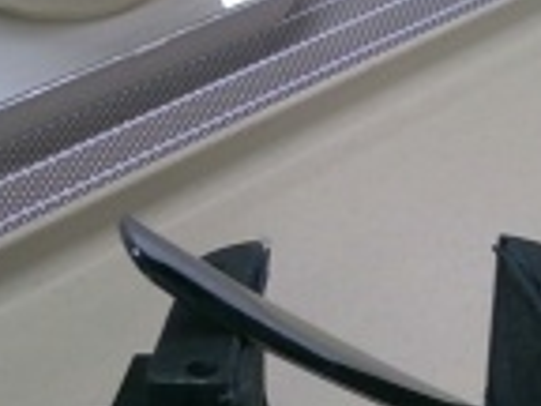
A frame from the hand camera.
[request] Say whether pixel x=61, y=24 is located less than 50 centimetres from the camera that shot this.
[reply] Yep
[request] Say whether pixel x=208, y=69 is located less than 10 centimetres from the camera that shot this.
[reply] Nope
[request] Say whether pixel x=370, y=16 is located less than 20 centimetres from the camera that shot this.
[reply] Nope
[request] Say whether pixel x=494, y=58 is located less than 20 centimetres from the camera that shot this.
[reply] Nope
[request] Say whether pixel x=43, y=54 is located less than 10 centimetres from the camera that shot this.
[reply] Nope
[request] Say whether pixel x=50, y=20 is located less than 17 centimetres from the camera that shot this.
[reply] Nope
